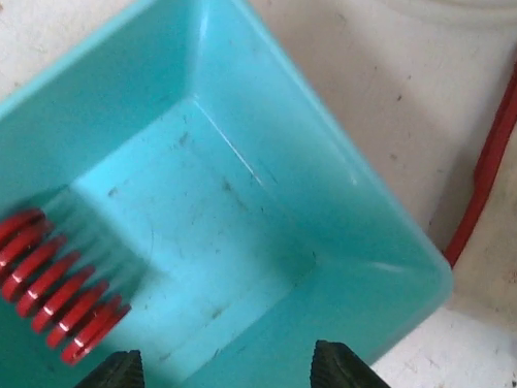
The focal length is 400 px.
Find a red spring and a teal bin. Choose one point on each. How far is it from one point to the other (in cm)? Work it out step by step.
Red spring: pixel (15, 255), depth ≈ 13.1 cm
Teal bin: pixel (175, 143), depth ≈ 16.4 cm
Gap across the image ≈ 6.6 cm
Depth gap = 16.4 − 13.1 = 3.3 cm
Total distance = √(gap across the image² + depth gap²) = √(6.6² + 3.3²) = 7.4 cm
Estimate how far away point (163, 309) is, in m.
0.16
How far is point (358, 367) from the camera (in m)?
0.07
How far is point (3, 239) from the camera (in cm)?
13.0
